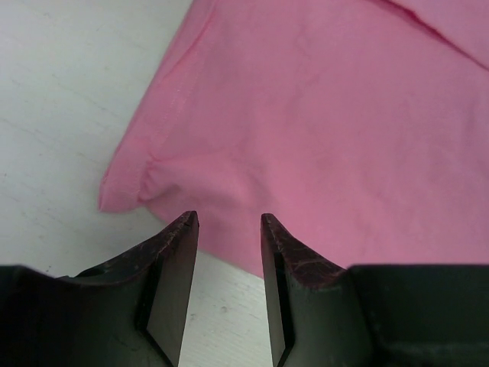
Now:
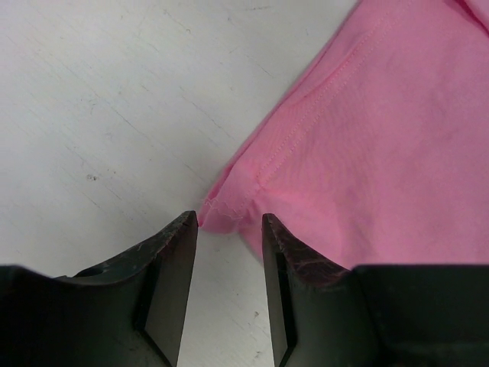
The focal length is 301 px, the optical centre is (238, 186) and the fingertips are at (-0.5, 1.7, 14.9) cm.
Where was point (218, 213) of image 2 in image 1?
[113, 190]
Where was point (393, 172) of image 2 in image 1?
[275, 120]
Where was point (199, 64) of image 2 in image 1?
[68, 48]
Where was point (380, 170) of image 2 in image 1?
[263, 121]
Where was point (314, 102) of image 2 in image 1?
[188, 67]
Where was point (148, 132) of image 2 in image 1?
[31, 127]
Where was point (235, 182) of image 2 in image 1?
[127, 158]
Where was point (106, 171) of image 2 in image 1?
out of view
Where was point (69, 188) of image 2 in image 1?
out of view
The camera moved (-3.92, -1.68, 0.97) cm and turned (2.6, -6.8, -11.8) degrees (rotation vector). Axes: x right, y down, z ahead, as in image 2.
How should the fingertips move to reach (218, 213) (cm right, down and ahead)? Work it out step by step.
Same point in image 1: (113, 190)
Lens distortion: small
Corrected for the turn = (113, 190) rotated by (-2.6, 6.8, 11.8) degrees = (153, 182)
Parallax in x = 153 - 218 = -65 px
Pixels from centre = 153 - 238 = -85 px
Depth = (focal length * move right - pixels from centre * move ahead) / parallax = (301 * (-3.92) - (-85) * 0.97) / (-65) = (-1179.92 - (-82.45)) / (-65) = -1097.47 / (-65) = 16.9 cm
Right of the camera = (x - centre x) * depth / focal length = (218 - 238) * 16.9 / 301 = -1.1 cm
Down from the camera = (y - centre y) * depth / focal length = (213 - 186) * 16.9 / 301 = 1.5 cm
Offset = (right, down, depth) - fingertips = (-1.1, 1.5, 16.9) - (-0.5, 1.7, 14.9) = (-0.6, -0.2, 2.0) cm
Between the fingers? maybe
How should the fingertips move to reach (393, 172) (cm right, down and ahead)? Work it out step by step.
Same point in image 1: (275, 120)
Lens distortion: small
Corrected for the turn = (275, 120) rotated by (-2.6, 6.8, 11.8) degrees = (323, 145)
Parallax in x = 323 - 393 = -70 px
Pixels from centre = 323 - 238 = 85 px
Depth = (focal length * move right - pixels from centre * move ahead) / parallax = (301 * (-3.92) - 85 * 0.97) / (-70) = (-1179.92 - 82.45) / (-70) = -1262.37 / (-70) = 18.0 cm
Right of the camera = (x - centre x) * depth / focal length = (393 - 238) * 18.0 / 301 = 9.3 cm
Down from the camera = (y - centre y) * depth / focal length = (172 - 186) * 18.0 / 301 = -0.8 cm
Offset = (right, down, depth) - fingertips = (9.3, -0.8, 18.0) - (-0.5, 1.7, 14.9) = (9.8, -2.5, 3.1) cm
Between the fingers? no
